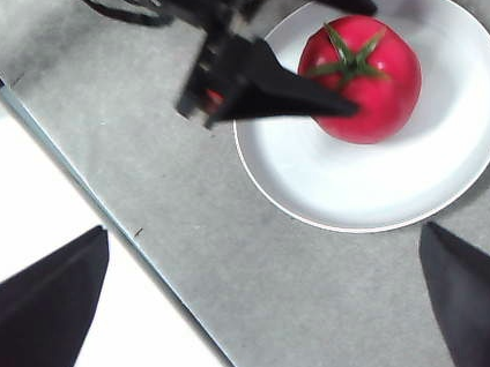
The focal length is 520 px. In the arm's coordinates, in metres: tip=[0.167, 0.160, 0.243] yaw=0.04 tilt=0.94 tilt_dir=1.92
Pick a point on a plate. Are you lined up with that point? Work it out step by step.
Plate: pixel (440, 164)
Where the gripper would land if lowered vertically: (407, 339)
Gap right in the picture ≈ 0.035 m
Gap up in the picture ≈ 0.101 m
Picture right, in the arm's axes = (cos(yaw), sin(yaw)) = (cos(0.04), sin(0.04)) = (0.999, 0.040)
Picture up, in the arm's axes = (-sin(yaw), cos(yaw)) = (-0.040, 0.999)
Move = gap right × picture right + gap up × picture up = 0.035 × (0.999, 0.040) + 0.101 × (-0.040, 0.999) = (0.031, 0.102) m
Goal = tip + move = (0.167, 0.160) + (0.031, 0.102) = (0.198, 0.262) m
Distance to move = √(0.031² + 0.102²) = 0.107 m
Lined up (within 0.02 m)? 0.107 ≥ 0.02, so no
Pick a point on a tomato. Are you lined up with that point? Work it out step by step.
Tomato: pixel (359, 79)
Where the gripper would land if lowered vertically: (407, 339)
Gap right in the picture ≈ 0.002 m
Gap up in the picture ≈ 0.128 m
Picture right, in the arm's axes = (cos(yaw), sin(yaw)) = (cos(0.04), sin(0.04)) = (0.999, 0.040)
Picture up, in the arm's axes = (-sin(yaw), cos(yaw)) = (-0.040, 0.999)
Move = gap right × picture right + gap up × picture up = 0.002 × (0.999, 0.040) + 0.128 × (-0.040, 0.999) = (-0.003, 0.128) m
Goal = tip + move = (0.167, 0.160) + (-0.003, 0.128) = (0.164, 0.288) m
Distance to move = √((-0.003)² + 0.128²) = 0.128 m
Lined up (within 0.02 m)? 0.128 ≥ 0.02, so no
